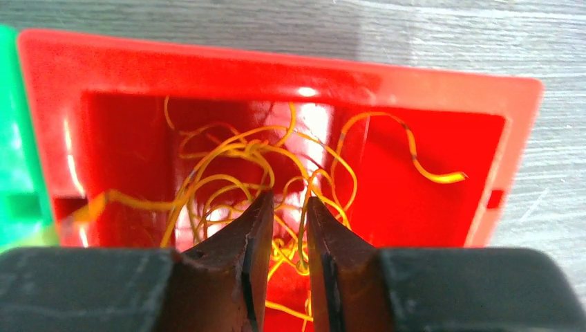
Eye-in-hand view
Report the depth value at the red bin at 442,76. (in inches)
2.9 inches.
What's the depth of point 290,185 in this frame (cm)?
15.8 centimeters.
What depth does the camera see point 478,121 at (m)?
0.085 meters.
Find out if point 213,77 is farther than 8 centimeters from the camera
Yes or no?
No.
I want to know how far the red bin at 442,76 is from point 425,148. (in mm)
38 millimeters.
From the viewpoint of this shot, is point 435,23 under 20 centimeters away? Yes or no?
Yes.
